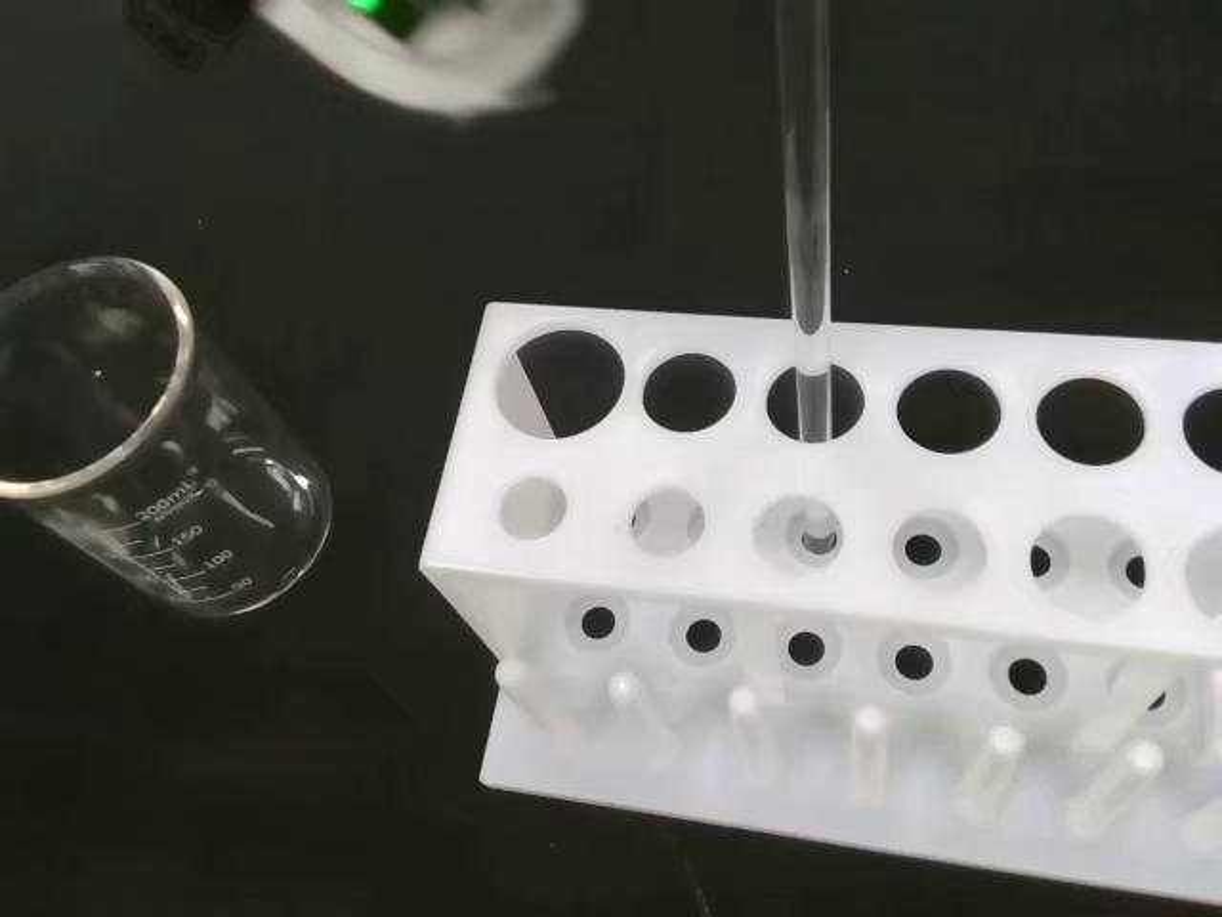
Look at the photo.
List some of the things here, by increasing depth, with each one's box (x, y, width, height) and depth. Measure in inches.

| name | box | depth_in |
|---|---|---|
| white plastic object | [422, 304, 800, 598] | 9.1 |
| glass beaker | [0, 258, 330, 359] | 13.3 |
| white plastic object | [256, 0, 328, 118] | 17.5 |

